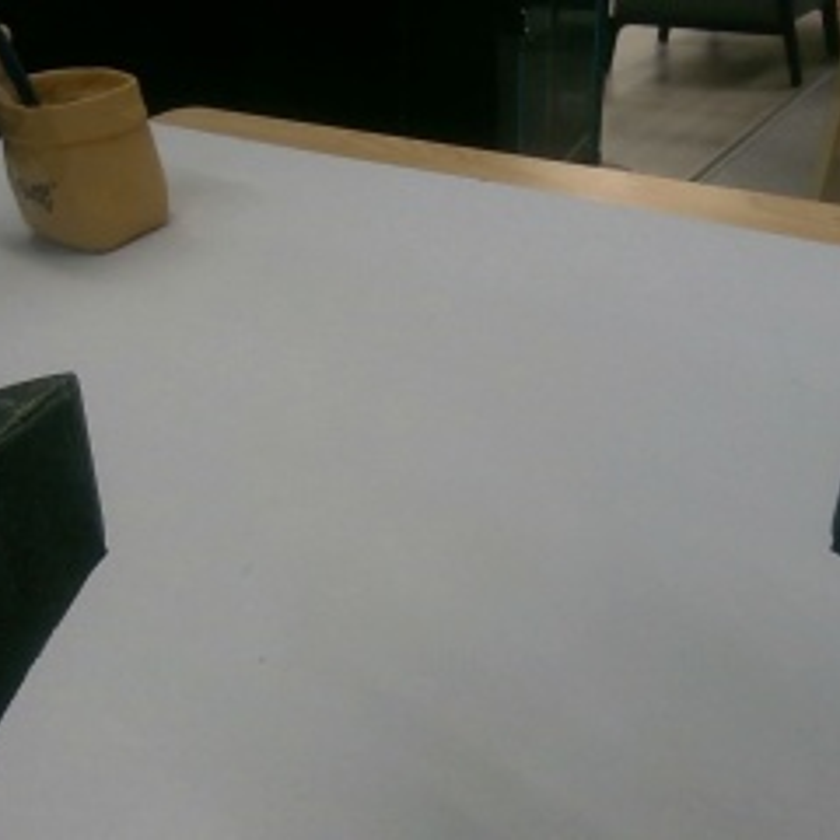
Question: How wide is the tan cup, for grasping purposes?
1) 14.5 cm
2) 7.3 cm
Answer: 2

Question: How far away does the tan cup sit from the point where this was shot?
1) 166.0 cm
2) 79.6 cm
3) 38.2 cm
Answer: 3

